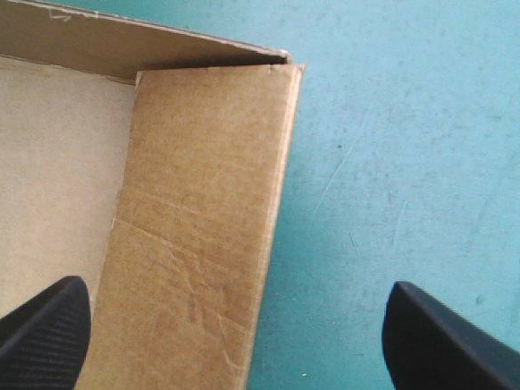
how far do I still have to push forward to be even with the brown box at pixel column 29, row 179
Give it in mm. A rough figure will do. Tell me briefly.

The brown box at pixel column 29, row 179 is 153 mm ahead.

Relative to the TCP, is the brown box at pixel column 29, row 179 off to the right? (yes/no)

no

